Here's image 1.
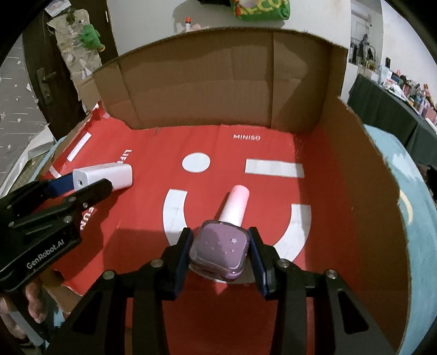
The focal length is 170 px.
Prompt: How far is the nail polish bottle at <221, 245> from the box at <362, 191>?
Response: Estimated: 10.9 centimeters.

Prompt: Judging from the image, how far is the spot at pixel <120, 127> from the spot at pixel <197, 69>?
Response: Somewhere around 16.8 centimeters.

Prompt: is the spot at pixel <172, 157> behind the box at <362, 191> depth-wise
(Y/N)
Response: Y

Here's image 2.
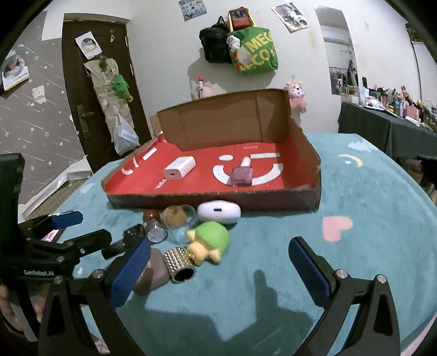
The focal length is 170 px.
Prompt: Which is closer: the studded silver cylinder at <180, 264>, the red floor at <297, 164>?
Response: Looks like the studded silver cylinder.

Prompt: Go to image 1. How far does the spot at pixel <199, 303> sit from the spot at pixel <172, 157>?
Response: ~15.9 centimeters

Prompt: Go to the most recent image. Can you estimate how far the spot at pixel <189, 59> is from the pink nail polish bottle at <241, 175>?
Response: That's roughly 137.2 centimeters.

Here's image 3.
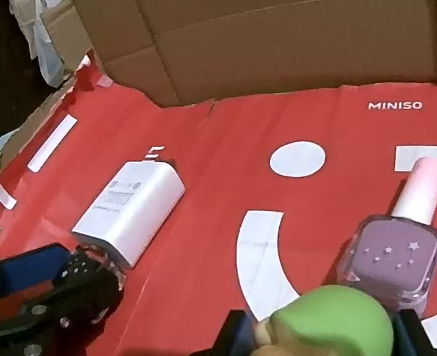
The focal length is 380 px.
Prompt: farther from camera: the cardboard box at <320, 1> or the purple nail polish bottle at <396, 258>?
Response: The farther one is the cardboard box.

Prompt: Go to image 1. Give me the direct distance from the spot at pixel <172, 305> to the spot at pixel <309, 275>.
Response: ~9.6 centimeters

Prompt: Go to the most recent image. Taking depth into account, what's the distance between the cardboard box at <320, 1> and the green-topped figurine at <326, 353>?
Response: I get 20.8 centimeters.

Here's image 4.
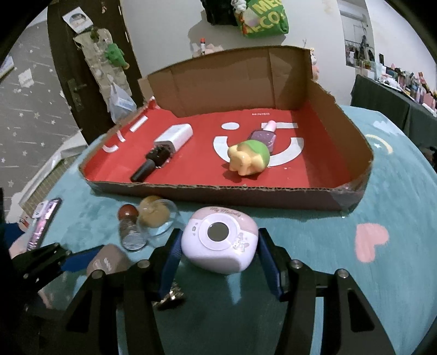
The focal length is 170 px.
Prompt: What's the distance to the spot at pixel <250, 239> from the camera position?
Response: 10.0 centimeters or so.

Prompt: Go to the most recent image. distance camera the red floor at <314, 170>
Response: Somewhere near 16.8 centimeters.

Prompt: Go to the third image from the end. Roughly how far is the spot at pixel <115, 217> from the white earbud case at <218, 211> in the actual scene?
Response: About 21.2 centimeters, straight-line.

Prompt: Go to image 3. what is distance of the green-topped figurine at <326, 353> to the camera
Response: The depth is 8.4 centimeters.

